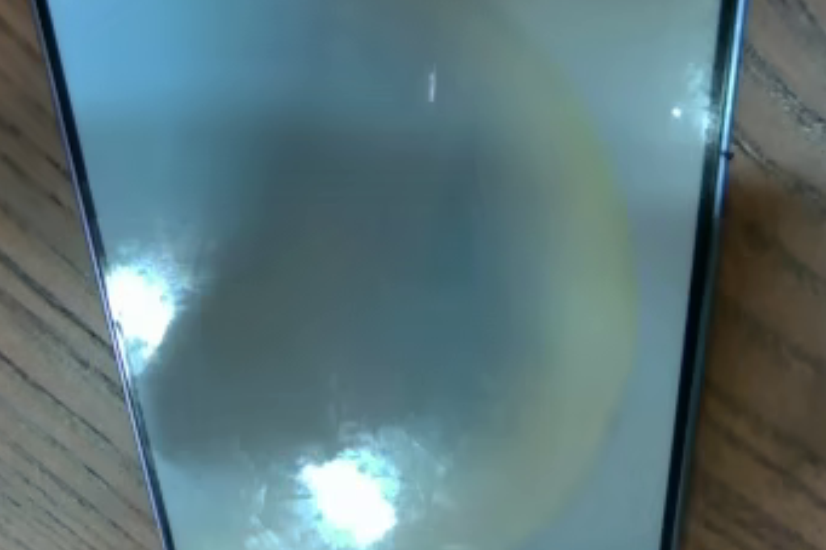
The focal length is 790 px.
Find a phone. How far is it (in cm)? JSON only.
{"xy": [391, 98], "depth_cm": 8.5}
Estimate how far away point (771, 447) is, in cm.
10.8
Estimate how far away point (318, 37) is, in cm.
8.3
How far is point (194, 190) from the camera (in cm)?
9.3
